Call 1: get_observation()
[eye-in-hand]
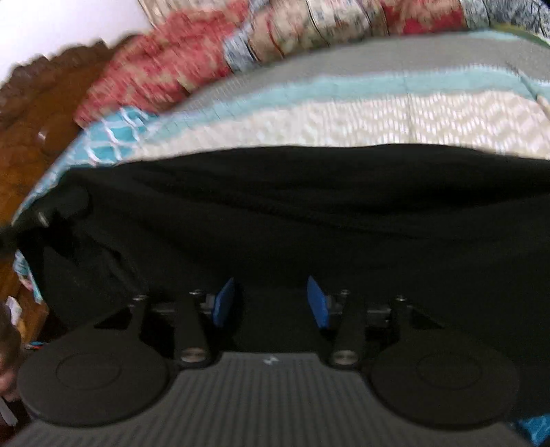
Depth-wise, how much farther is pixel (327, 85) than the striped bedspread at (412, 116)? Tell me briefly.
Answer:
Depth difference is 13.1 centimetres.
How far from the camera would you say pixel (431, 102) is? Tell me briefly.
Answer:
26.4 centimetres from the camera.
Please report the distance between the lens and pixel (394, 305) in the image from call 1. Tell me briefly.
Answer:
Roughly 8.2 centimetres from the viewpoint.
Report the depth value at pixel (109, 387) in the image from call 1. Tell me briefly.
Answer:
Around 3.8 centimetres.
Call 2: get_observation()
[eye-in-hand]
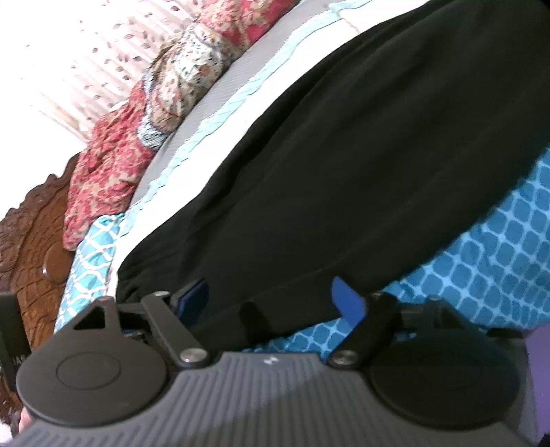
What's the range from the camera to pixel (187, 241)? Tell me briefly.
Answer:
Roughly 26.7 centimetres from the viewpoint.
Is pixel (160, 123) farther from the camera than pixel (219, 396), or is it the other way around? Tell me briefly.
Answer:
Pixel (160, 123) is further away.
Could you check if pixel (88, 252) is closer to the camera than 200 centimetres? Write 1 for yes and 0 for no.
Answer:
1
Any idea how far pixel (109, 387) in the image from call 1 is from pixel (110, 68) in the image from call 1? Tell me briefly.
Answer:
Around 122.1 centimetres, point to point.
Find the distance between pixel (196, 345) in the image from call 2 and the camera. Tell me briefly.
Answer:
About 6.1 centimetres.
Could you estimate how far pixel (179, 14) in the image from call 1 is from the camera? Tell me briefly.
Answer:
Depth: 81.1 centimetres.
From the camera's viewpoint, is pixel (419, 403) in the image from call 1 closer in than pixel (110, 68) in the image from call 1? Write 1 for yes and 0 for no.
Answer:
1
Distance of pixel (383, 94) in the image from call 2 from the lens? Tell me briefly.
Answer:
14.3 centimetres, roughly.
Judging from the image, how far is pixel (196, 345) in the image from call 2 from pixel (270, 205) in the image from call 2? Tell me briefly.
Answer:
~13.9 centimetres
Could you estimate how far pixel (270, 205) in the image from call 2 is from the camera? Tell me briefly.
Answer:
I'd say 19.1 centimetres.
